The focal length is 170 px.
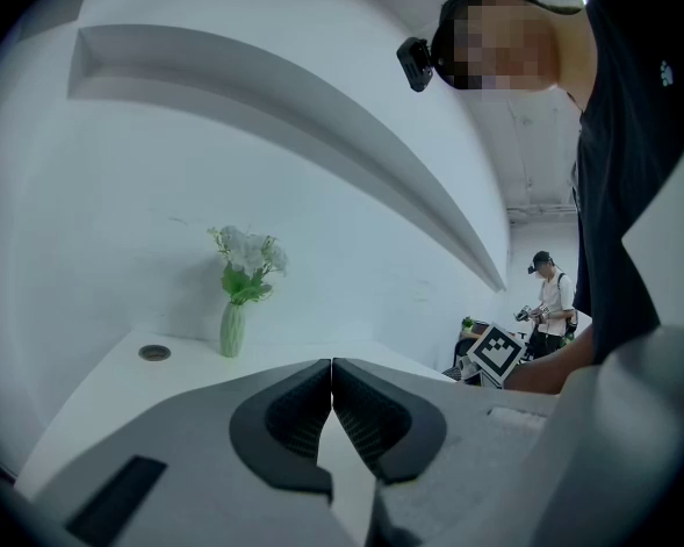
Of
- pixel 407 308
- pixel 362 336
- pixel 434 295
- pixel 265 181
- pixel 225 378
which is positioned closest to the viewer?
pixel 225 378

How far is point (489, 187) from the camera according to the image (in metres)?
1.441

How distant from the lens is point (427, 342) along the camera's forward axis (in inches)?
42.17

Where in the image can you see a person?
(555, 301)

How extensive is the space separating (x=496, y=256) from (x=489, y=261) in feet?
0.786

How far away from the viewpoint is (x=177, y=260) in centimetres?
32.5

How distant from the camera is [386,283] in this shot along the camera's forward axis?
2.473 ft

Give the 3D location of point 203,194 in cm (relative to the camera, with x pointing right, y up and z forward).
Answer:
(-34.6, 19.7, 34.4)

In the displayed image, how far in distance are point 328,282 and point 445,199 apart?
749mm

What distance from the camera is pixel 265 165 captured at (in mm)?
425

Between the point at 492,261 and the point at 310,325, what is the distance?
2013 millimetres

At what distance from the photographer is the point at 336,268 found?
1.950ft

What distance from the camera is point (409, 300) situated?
2.874ft

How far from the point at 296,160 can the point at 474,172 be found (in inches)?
55.26

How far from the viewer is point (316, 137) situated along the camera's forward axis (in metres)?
0.505

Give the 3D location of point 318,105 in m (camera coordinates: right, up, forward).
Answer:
(-0.068, 0.529, 0.415)

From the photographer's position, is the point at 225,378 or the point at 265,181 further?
the point at 265,181

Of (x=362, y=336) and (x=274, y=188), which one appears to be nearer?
(x=274, y=188)
